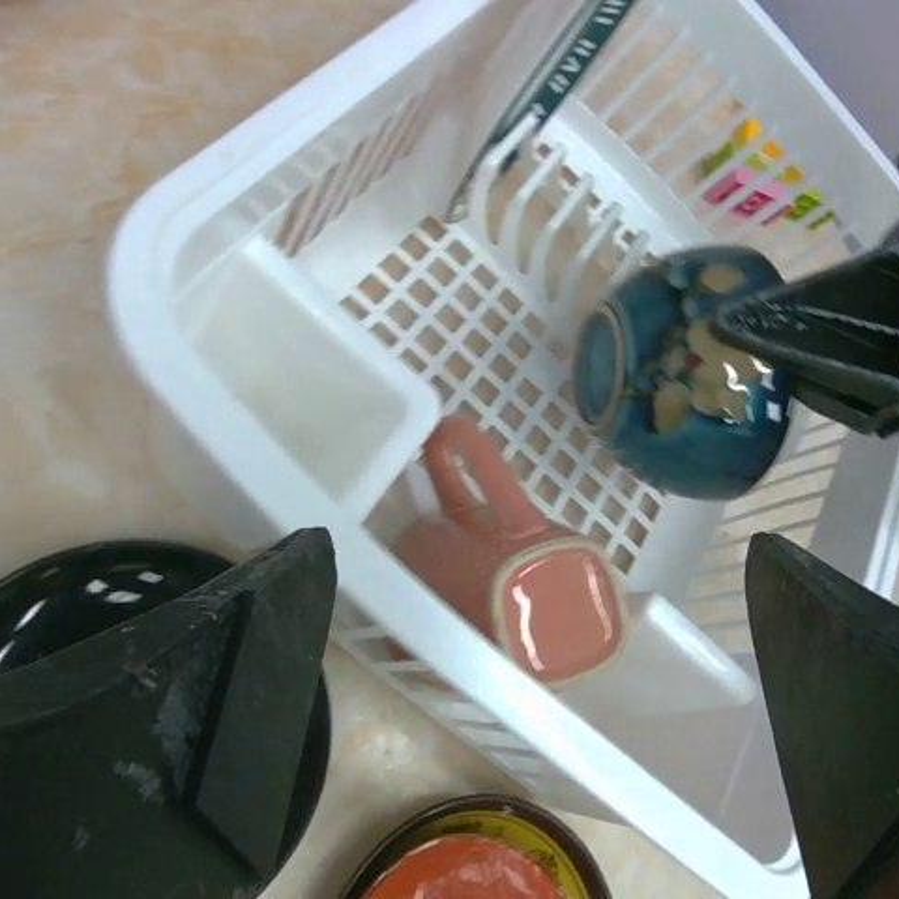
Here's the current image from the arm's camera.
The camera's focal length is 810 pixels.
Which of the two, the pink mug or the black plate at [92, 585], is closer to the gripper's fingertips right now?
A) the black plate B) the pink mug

B) the pink mug

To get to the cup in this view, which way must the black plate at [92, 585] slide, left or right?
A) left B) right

B) right

